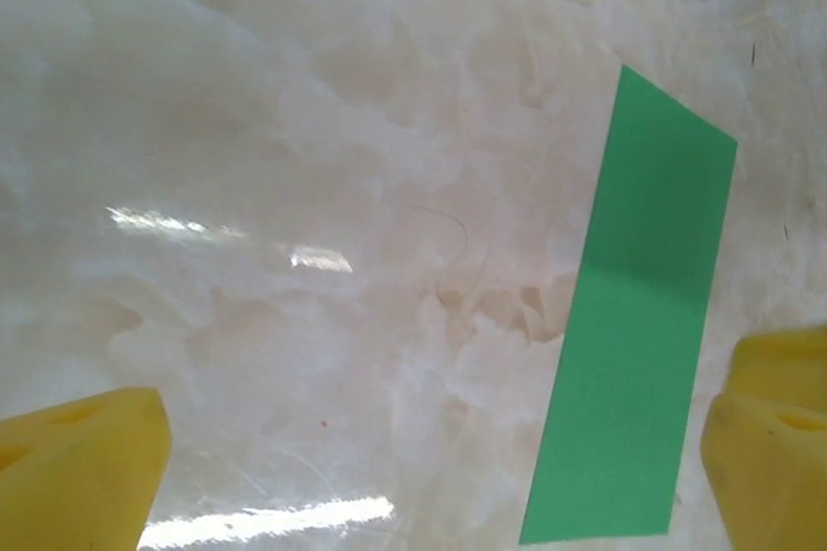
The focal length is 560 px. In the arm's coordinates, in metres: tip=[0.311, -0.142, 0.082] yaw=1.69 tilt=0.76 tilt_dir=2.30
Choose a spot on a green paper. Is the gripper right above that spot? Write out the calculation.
Green paper: pixel (616, 423)
Going straight down, the gripper lands at: (275, 332)
Offset right in the picture ≈ 0.145 m
Offset up in the picture ≈ -0.060 m
Picture right, in the arm's axes = (cos(yaw), sin(yaw)) = (cos(1.69), sin(1.69)) = (-0.119, 0.993)
Picture up, in the arm's axes = (-sin(yaw), cos(yaw)) = (-0.993, -0.119)
Move = offset right × picture right + offset up × picture up = 0.145 × (-0.119, 0.993) + (-0.060) × (-0.993, -0.119) = (0.042, 0.151) m
New position = tip + move = (0.311, -0.142) + (0.042, 0.151) = (0.353, 0.009) m
Length of the move = √(0.042² + 0.151²) = 0.157 m
Lined up (within 0.02 m)? 0.157 ≥ 0.02, so no
